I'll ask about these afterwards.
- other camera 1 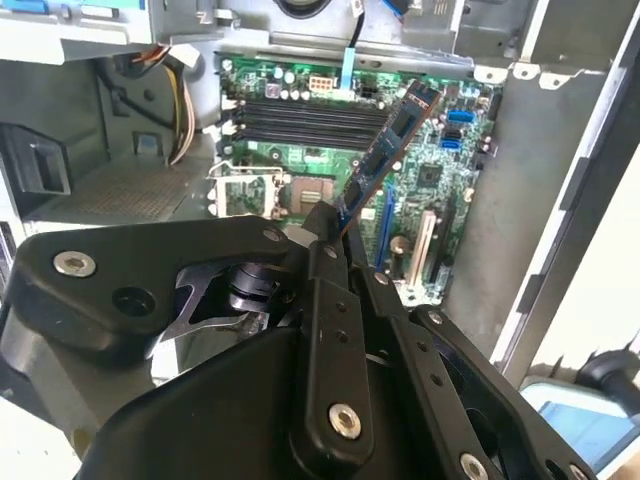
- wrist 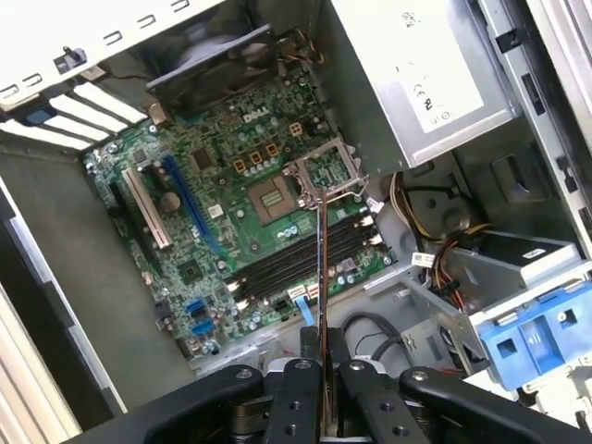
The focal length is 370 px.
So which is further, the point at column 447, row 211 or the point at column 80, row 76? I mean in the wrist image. My answer is the point at column 447, row 211.
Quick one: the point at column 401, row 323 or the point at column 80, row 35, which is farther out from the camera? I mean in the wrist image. The point at column 401, row 323 is deeper.
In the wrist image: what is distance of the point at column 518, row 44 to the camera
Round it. Depth: 9 in.
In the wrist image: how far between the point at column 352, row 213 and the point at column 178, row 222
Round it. Around 7 in.
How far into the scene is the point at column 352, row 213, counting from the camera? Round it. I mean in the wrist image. That's 15 in.
